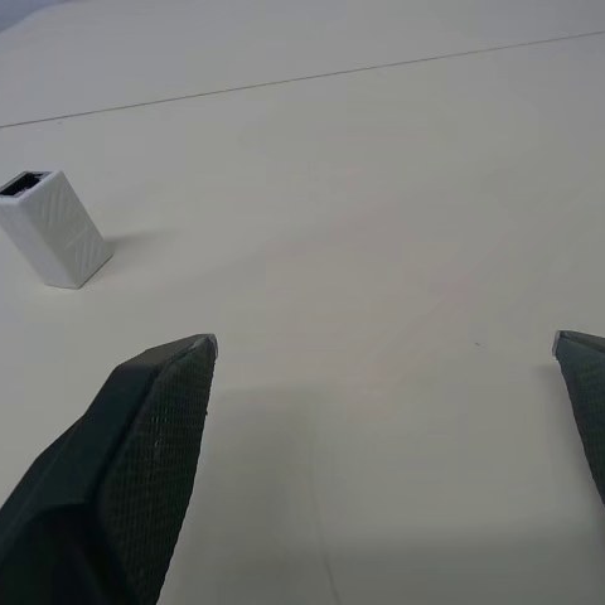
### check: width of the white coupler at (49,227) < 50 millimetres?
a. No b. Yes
b. Yes

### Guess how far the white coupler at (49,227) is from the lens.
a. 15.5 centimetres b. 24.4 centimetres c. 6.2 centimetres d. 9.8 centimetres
a. 15.5 centimetres

